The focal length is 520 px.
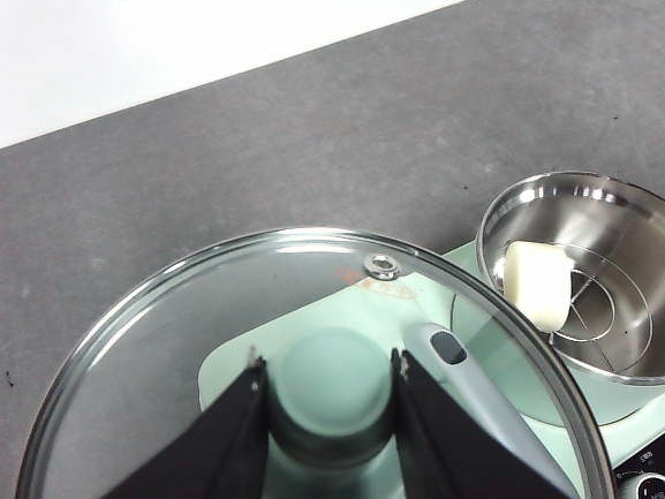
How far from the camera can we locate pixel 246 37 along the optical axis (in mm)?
618

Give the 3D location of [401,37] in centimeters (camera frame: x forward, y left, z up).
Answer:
(70.1, -9.2, 28.4)

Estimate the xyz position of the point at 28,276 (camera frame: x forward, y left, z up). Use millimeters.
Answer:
(478, 277, -24)

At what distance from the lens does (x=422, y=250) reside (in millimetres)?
189

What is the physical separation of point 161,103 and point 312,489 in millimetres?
585

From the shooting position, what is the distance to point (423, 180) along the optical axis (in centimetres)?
55.5

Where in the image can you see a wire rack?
(606,315)

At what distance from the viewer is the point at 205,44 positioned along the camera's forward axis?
0.598 metres

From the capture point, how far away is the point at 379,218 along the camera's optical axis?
525 mm

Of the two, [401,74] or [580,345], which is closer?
[580,345]

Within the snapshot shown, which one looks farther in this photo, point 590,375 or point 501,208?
point 501,208

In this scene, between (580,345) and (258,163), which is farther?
(258,163)

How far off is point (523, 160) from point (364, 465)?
1.722ft

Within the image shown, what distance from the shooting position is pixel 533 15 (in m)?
0.731

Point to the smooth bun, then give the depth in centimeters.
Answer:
(536, 285), 34.3 centimeters

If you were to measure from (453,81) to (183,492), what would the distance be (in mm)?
649

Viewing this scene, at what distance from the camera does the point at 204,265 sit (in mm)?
182

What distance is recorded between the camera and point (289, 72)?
657 millimetres

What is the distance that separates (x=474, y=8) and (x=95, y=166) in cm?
54.9
